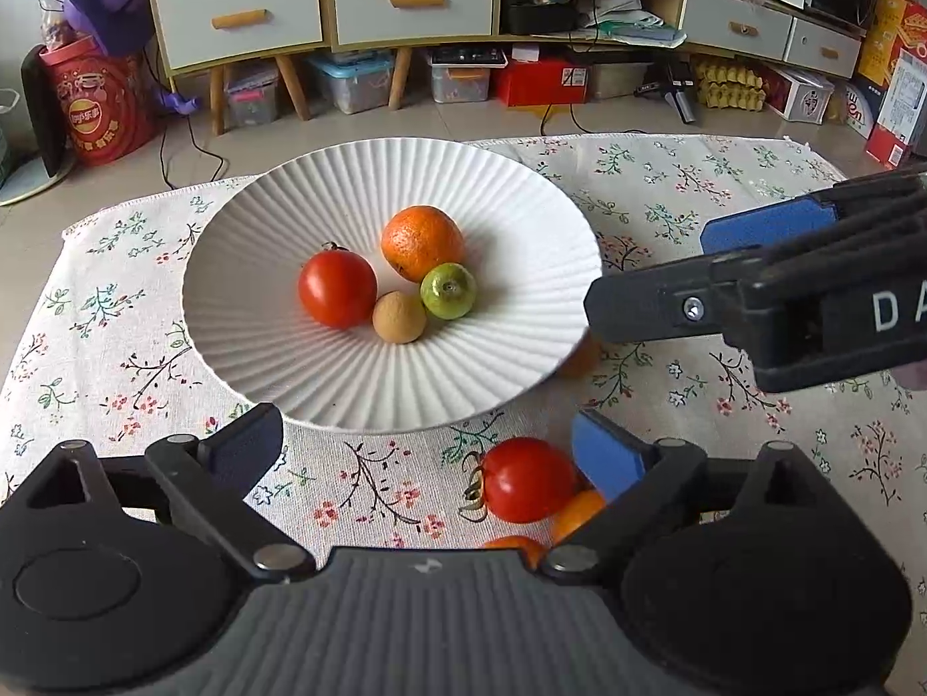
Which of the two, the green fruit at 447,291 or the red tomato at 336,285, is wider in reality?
The red tomato

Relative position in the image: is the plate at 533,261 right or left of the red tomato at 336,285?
Right

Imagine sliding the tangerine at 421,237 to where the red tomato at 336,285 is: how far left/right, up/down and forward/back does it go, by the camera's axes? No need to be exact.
40 millimeters left, then 24 millimeters down, then 16 millimeters back

